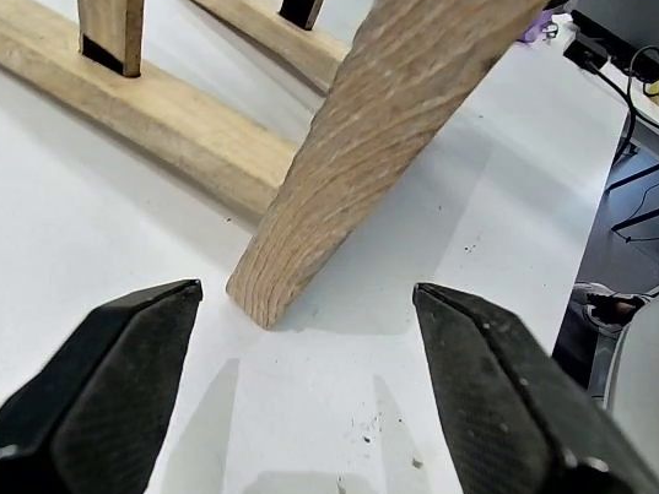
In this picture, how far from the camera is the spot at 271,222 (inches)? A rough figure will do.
5 in.
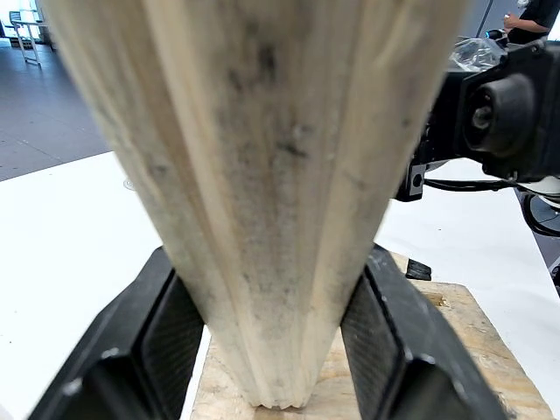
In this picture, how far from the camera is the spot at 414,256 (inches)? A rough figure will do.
13 in.
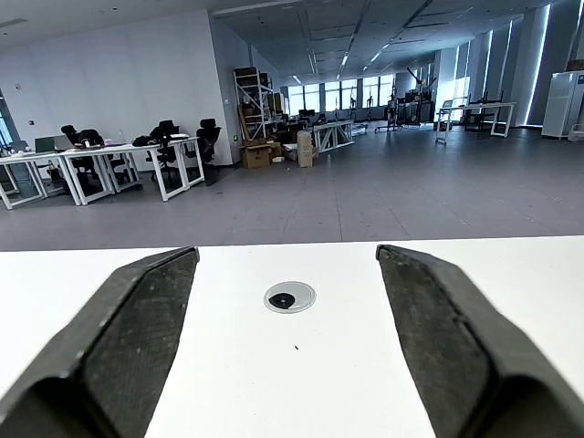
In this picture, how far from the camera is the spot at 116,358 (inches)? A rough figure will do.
2 in.
